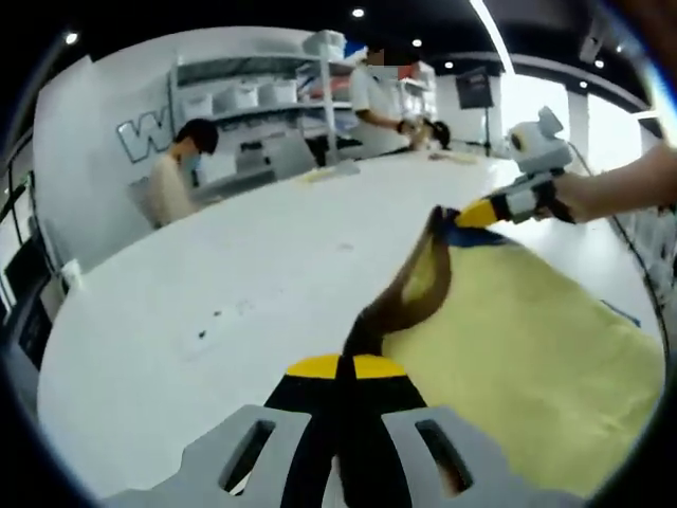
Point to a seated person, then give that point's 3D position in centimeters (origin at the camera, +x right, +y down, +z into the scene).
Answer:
[175,179], at (-78.6, -34.9, 79.1)

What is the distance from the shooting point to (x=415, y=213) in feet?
1.43

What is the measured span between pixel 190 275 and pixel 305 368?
1.051ft

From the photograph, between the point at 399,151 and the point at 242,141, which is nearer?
the point at 399,151

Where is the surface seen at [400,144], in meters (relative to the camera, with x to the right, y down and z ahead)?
(0.388, -0.753, 1.385)

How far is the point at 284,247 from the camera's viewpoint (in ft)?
1.18

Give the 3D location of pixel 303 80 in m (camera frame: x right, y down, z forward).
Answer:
(-0.528, -2.246, 2.256)

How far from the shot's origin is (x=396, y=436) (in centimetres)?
5.0

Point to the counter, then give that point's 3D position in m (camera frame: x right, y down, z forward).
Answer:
(233, 286), at (-0.149, 0.043, 0.277)

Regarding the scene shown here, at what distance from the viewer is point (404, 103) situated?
2839mm

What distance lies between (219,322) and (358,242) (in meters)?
0.23

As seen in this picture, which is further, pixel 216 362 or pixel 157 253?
pixel 157 253

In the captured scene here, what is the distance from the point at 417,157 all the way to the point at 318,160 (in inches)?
49.76

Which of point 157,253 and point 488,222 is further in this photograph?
point 157,253

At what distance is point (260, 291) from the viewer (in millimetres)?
263

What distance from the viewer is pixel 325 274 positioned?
28.3 centimetres

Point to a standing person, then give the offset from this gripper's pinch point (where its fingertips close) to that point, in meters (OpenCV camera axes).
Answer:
(382, 101), offset (0.251, -1.037, 1.072)

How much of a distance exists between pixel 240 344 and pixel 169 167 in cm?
103.9

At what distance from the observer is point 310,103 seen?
182.3 cm

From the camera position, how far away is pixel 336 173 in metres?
0.85
